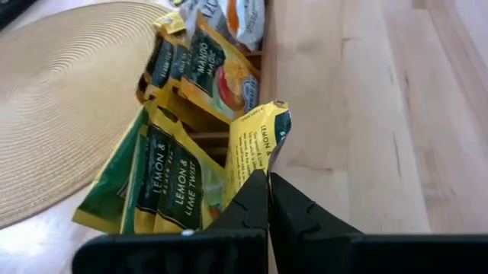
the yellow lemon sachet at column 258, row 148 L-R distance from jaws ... Left 0.4 cm.
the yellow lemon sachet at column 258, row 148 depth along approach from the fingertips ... 1.3 cm.
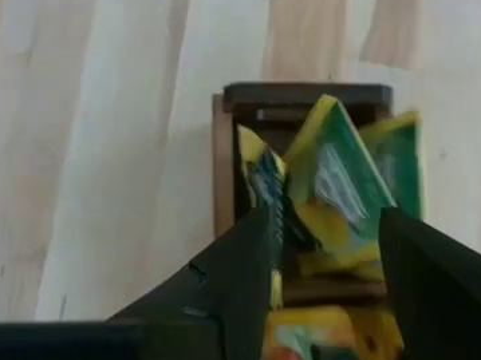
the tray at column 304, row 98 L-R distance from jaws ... Left 0.5 cm.
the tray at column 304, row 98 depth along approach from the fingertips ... 7.5 cm.
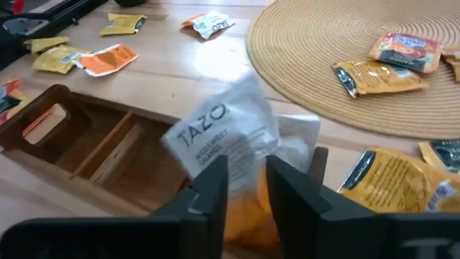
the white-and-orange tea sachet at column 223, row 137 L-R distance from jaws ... Left 1.3 cm.
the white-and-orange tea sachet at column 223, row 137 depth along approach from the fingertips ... 0.9 cm.
